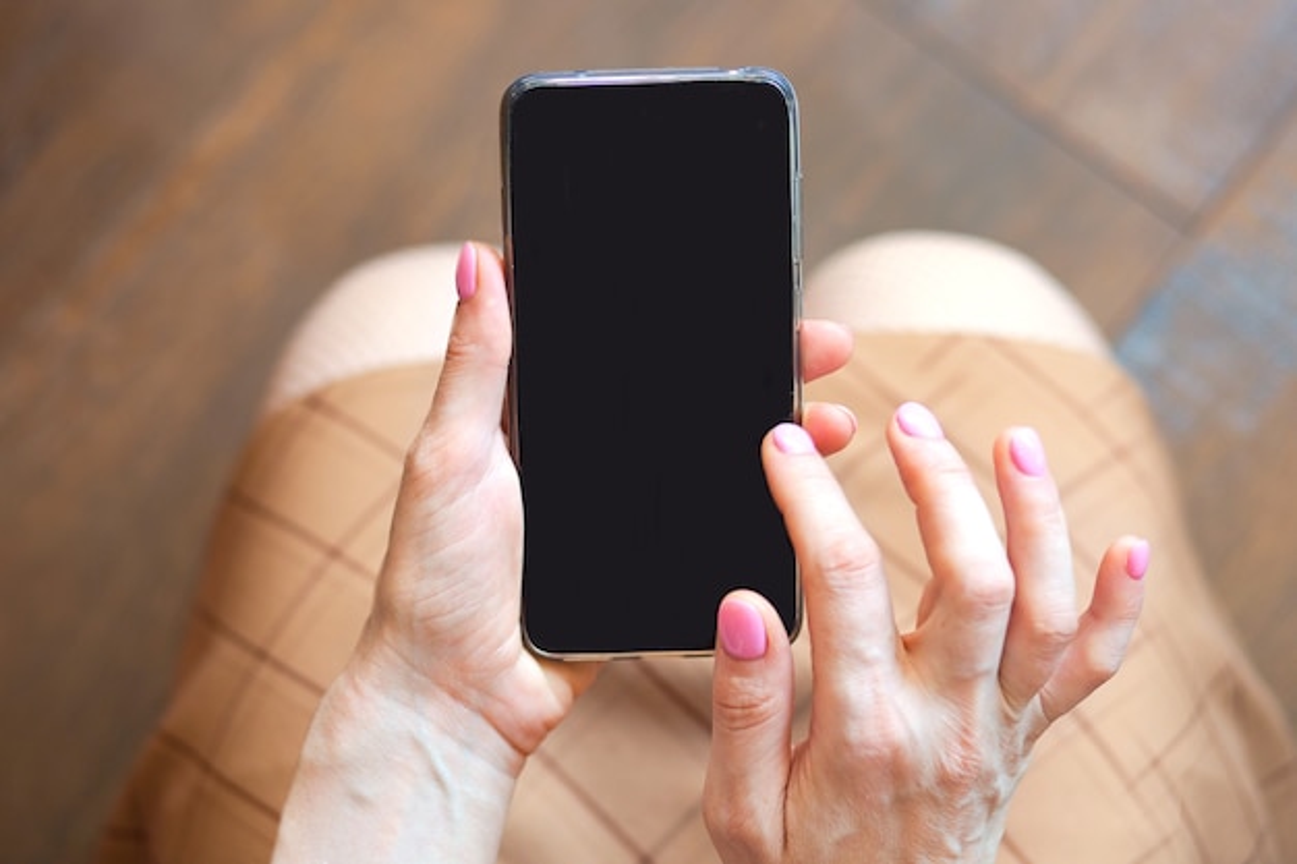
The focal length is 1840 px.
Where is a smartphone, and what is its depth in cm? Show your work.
Position in the image: (651, 351)
Opposite edges: (643, 653), (655, 73)
Size in pixels = √((655 - 643)² + (653 - 73)²) = 580 px
Actual size ≈ 15.2 cm
Depth = focal length · actual size / size in pixels = 1840 · 15.2 / 580 = 48.2 cm
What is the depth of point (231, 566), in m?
0.56
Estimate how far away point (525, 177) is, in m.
0.48
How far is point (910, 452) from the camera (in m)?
0.45
